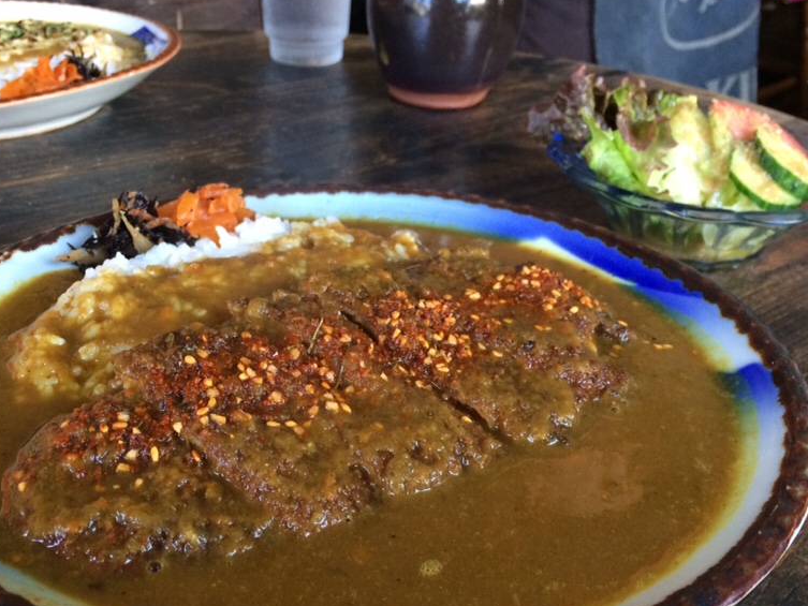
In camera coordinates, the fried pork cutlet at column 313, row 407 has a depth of 31.5 centimetres.
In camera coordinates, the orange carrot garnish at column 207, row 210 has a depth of 40.8 centimetres.
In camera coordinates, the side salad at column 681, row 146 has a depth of 42.2 centimetres.
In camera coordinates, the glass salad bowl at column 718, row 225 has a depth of 40.1 centimetres.
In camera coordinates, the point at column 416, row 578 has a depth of 28.4 centimetres.
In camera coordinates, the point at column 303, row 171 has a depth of 49.1 centimetres.
